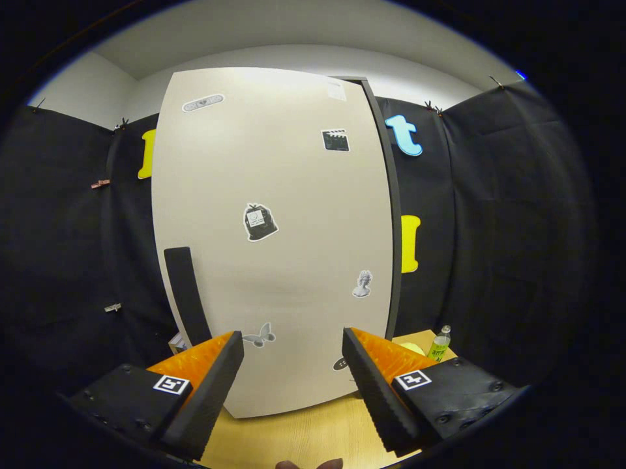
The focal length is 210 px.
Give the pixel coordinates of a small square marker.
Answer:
(171, 384)

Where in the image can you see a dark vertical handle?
(186, 294)

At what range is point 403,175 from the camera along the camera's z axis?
0.95 meters

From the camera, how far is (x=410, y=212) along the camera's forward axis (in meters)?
0.97

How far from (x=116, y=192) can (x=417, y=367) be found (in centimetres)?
112.0

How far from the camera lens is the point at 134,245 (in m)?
0.66

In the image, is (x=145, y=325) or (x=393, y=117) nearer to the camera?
(x=145, y=325)

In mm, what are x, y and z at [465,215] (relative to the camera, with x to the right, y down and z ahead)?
(818, -122, 923)

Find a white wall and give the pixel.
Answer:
(83,88)

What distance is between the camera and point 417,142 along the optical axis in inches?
36.80

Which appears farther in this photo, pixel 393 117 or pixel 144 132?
pixel 393 117

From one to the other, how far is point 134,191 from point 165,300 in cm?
56.4

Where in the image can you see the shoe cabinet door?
[273,240]

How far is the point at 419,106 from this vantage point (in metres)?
0.93

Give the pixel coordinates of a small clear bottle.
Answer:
(439, 344)

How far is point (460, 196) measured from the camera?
37.15 inches

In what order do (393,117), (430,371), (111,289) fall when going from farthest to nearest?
(393,117), (111,289), (430,371)

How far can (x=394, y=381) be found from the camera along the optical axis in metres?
0.07

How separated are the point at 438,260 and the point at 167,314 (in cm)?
134.1

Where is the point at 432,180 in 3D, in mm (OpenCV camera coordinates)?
(630, -328, 962)

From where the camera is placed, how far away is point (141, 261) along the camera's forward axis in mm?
663

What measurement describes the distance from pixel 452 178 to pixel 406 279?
0.69 meters
